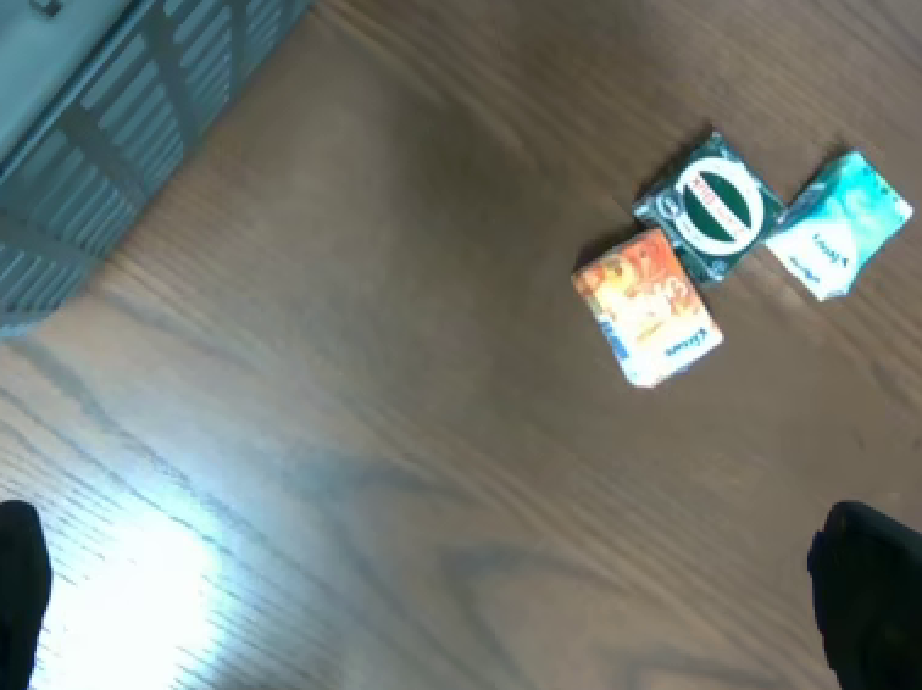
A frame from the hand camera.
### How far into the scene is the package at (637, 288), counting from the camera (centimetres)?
About 42.9 centimetres.

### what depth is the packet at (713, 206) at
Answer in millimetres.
About 450 millimetres.

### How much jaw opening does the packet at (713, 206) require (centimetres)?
About 6.2 centimetres.

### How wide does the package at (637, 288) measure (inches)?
About 2.1 inches.

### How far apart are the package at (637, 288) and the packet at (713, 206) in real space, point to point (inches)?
About 2.8 inches.

